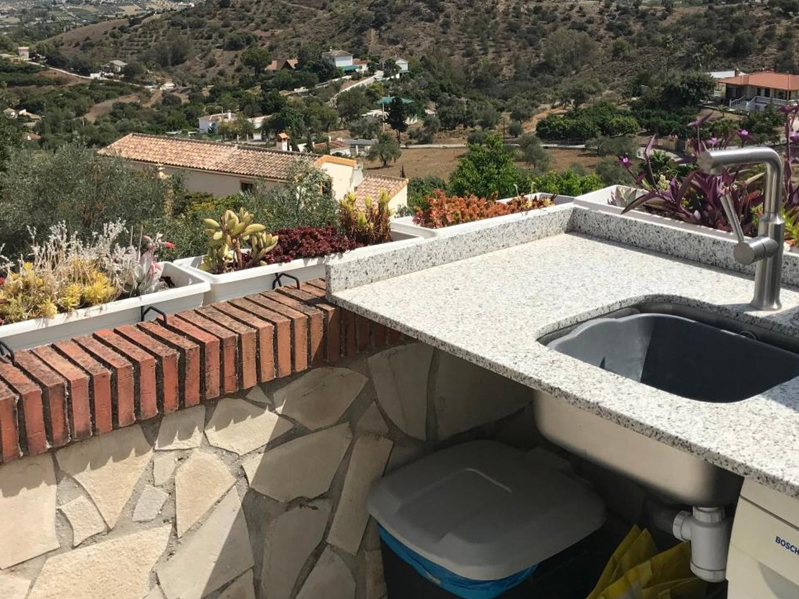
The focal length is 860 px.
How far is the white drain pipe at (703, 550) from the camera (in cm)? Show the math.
Endpoints: (703, 507), (703, 580)
Real size ≈ 14.3 cm
Size in the image = 580 - 507 = 73 px
Depth = focal length × real size / size in the image = 860 × 14.3 / 73 = 168.5 cm
